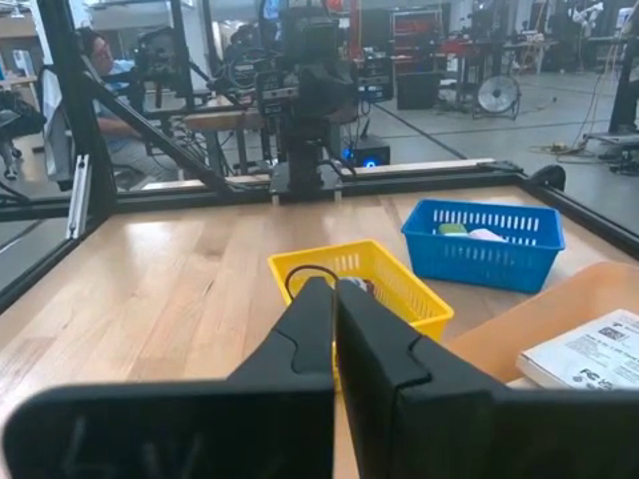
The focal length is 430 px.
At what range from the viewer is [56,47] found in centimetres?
63.8

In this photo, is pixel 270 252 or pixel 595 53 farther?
pixel 595 53

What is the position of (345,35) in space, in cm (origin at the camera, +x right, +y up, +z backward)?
(3.4, 27.1, -57.3)

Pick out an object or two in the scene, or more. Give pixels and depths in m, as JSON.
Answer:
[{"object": "packet", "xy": [619, 349], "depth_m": 0.311}]

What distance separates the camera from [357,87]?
20.81 inches

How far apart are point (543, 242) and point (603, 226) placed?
10.8 cm

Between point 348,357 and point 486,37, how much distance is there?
4935 millimetres

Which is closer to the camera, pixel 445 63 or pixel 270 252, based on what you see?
pixel 270 252

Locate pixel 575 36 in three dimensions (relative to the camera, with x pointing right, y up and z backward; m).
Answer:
(2.433, 1.932, -4.200)

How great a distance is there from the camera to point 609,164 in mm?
3666

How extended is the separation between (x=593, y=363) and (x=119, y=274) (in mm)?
494

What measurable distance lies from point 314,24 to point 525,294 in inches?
15.99

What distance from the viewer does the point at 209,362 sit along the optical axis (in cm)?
36.6

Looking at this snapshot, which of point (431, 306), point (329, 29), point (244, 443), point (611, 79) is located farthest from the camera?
point (611, 79)

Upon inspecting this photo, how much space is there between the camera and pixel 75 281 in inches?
20.49

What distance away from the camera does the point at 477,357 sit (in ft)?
0.961

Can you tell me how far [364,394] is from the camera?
77 millimetres

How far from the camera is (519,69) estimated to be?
4.363m
